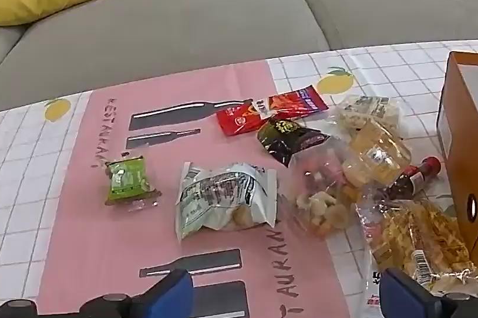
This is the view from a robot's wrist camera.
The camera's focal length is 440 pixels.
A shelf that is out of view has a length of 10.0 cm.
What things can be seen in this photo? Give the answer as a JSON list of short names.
["sofa", "tablecloth", "snack packets", "small dark bottle with a red cap", "orange box", "gripper fingers"]
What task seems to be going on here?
The gripper seems to be about to pick up or sort the packaged snacks on the table.
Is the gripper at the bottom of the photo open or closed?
The gripper is open, with its two fingers apart.
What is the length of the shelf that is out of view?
10.0 cm
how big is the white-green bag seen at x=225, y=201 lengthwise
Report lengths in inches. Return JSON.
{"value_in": 3.9}
